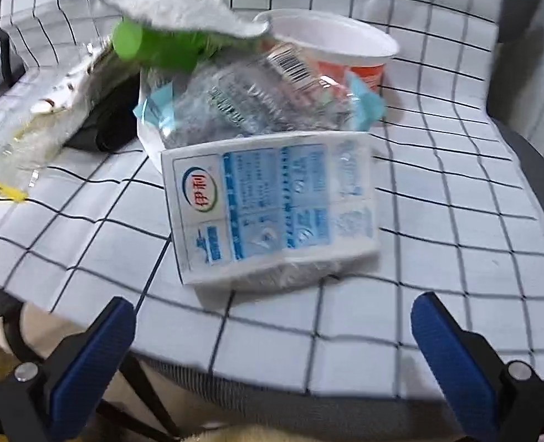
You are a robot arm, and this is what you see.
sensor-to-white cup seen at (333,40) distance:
0.338 meters.
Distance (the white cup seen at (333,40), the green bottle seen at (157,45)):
0.218 meters.
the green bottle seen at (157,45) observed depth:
0.200 meters.
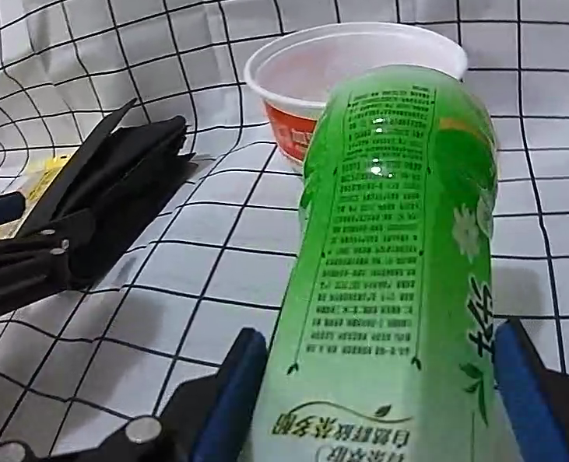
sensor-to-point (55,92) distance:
0.420 meters.
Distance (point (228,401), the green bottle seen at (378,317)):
0.037 meters.
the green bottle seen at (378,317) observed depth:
0.101 meters.
